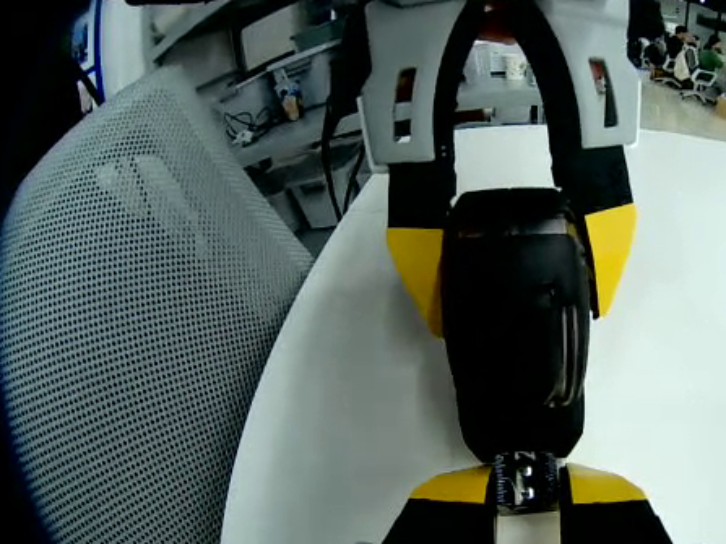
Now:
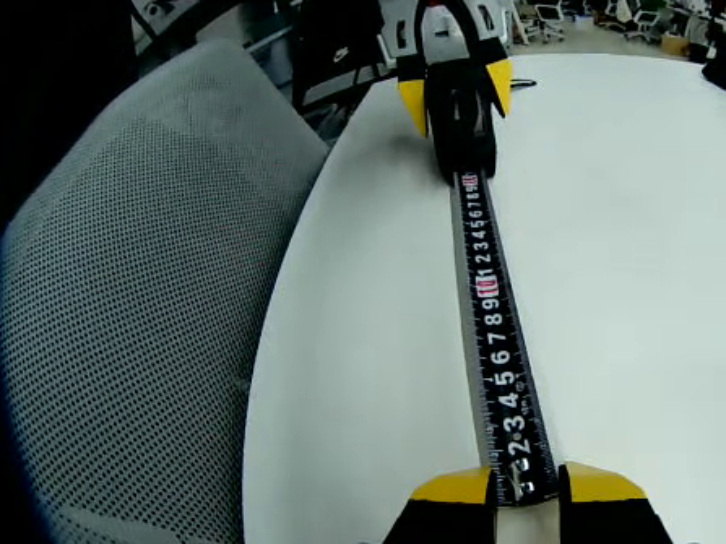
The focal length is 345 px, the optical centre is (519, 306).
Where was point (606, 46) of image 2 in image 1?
[663, 105]
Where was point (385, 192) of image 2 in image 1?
[370, 417]
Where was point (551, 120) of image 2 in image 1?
[654, 280]
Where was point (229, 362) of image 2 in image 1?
out of view
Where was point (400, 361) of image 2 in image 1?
out of view
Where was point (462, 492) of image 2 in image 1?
on the gripper
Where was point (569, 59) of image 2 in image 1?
[656, 139]
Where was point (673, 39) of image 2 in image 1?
out of view
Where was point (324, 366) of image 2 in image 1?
out of view
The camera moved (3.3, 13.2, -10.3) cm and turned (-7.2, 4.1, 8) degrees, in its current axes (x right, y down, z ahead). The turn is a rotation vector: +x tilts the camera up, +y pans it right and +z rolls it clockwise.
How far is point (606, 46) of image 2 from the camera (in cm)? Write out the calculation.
In image 1: (663, 105)
Lens distortion: too large to triangulate
Estimated depth ≈ 318.6 cm
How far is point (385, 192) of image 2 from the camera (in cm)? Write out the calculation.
In image 1: (370, 417)
Lens distortion: too large to triangulate
Estimated depth ≈ 24.6 cm
